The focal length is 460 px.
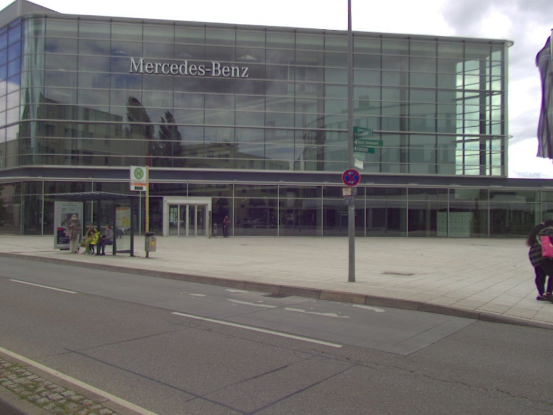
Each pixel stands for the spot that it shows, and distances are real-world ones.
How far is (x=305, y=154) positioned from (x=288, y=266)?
25.3m

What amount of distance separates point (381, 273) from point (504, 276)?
2.77m

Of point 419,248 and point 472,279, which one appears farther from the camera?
point 419,248

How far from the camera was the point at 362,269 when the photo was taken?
11.9 m

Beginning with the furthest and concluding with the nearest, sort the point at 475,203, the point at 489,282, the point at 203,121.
the point at 475,203 → the point at 203,121 → the point at 489,282

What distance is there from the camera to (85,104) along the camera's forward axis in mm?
69810

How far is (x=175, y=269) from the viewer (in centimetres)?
1222

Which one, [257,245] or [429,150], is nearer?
[257,245]

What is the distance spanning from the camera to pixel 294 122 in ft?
122

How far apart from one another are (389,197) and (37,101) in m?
42.2

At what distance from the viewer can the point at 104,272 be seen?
11491 millimetres

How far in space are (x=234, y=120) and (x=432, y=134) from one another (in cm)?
3154

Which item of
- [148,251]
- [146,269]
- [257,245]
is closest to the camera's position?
[146,269]

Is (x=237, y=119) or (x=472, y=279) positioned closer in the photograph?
(x=472, y=279)

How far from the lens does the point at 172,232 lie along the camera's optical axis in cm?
3206

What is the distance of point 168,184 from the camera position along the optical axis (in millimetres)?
35089

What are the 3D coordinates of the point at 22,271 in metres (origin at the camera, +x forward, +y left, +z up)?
(11.19, 6.47, -1.59)

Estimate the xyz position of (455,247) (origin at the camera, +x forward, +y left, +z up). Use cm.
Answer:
(2047, -747, -164)

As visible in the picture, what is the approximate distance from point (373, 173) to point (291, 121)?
7946 millimetres

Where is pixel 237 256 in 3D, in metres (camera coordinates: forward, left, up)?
(15.99, 1.37, -1.63)

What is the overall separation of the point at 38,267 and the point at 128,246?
7919 mm

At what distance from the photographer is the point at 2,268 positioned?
1161 cm

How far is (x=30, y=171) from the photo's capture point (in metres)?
31.3
